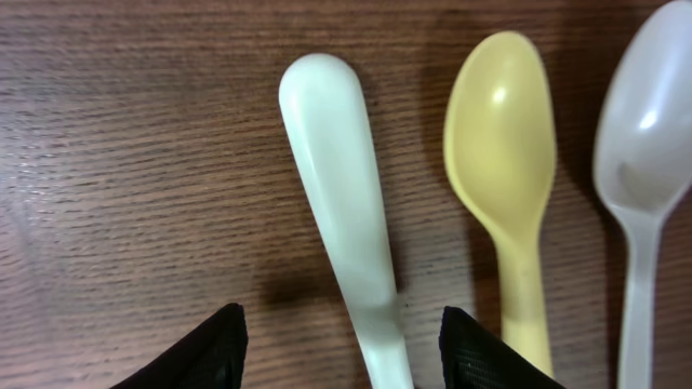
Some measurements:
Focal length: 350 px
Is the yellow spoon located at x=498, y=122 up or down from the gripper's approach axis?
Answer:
Go up.
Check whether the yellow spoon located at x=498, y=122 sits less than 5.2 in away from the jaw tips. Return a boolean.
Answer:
True
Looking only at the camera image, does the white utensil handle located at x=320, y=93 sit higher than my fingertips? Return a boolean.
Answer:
True.
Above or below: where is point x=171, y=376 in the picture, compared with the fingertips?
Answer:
In the picture, point x=171, y=376 is below the fingertips.
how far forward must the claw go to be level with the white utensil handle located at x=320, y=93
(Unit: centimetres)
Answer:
It's 1.1 cm.
